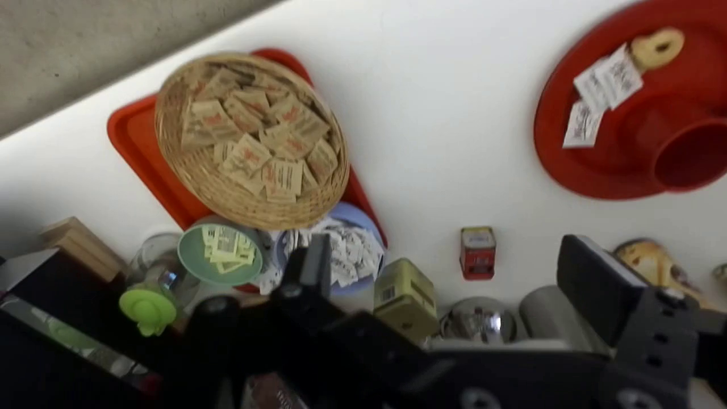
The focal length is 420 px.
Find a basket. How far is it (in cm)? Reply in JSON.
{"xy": [250, 210], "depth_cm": 54.1}
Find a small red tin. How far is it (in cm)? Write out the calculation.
Location: (477, 255)
Endpoints: (477, 226), (477, 280)
Size in pixels = 280 - 226 = 54 px
Actual size ≈ 7.8 cm
Distance from the camera = focal length * actual size / size in pixels = 420 * 7.8 / 54 = 60.7 cm
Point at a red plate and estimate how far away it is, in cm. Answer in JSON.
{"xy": [568, 170], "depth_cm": 54.2}
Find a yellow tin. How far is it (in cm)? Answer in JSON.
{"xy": [405, 296], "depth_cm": 59.3}
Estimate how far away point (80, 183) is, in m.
0.600
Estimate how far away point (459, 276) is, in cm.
67.8
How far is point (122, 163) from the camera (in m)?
0.578
